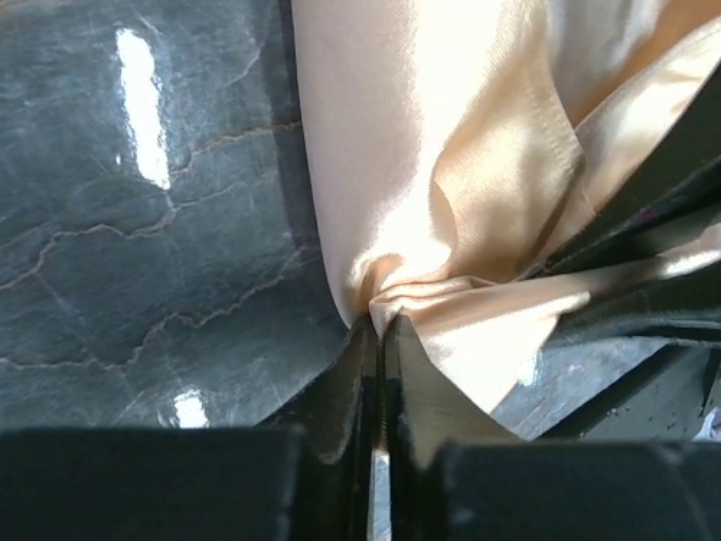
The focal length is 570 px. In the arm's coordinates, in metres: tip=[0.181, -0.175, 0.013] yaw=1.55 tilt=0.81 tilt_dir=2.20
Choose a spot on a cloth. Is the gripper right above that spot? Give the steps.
Cloth: pixel (498, 61)
Where the gripper would land: (361, 316)
Error right in the image: about 0.036 m
Error up in the image: about 0.066 m
Image right, in the arm's axes = (cos(yaw), sin(yaw)) = (cos(1.55), sin(1.55)) = (0.021, 1.000)
Image up, in the arm's axes = (-sin(yaw), cos(yaw)) = (-1.000, 0.021)
Move = error right * image right + error up * image up = 0.036 * (0.021, 1.000) + 0.066 * (-1.000, 0.021) = (-0.065, 0.037) m
New position = tip + move = (0.181, -0.175) + (-0.065, 0.037) = (0.116, -0.138) m
Distance to move = sqrt((-0.065)^2 + 0.037^2) = 0.075 m
Lined up (within 0.02 m)? 0.075 >= 0.02, so no
